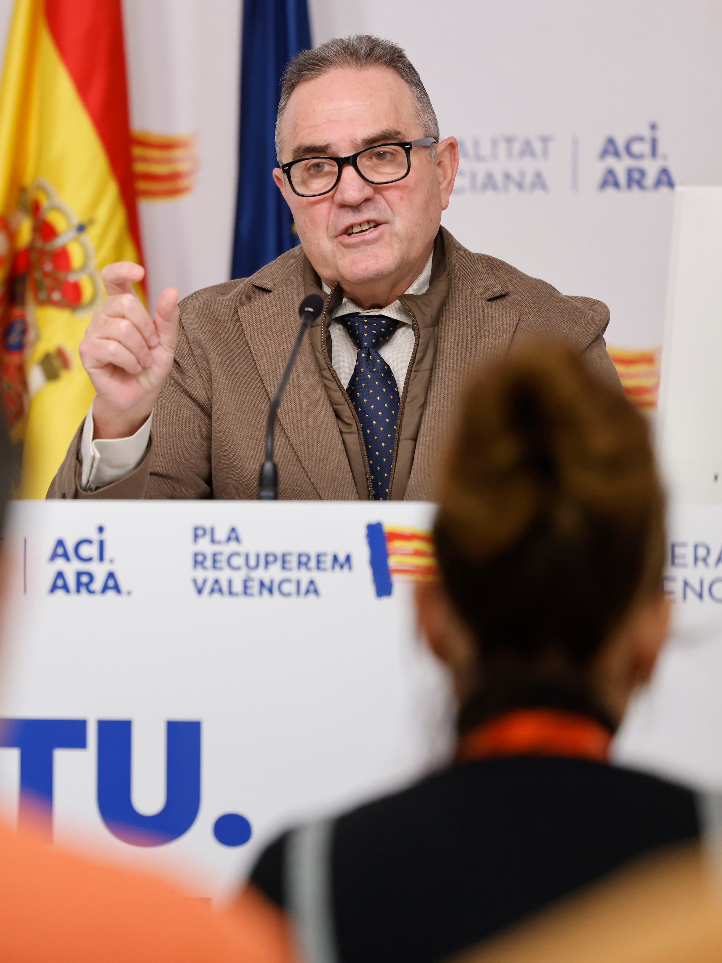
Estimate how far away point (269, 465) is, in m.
5.04
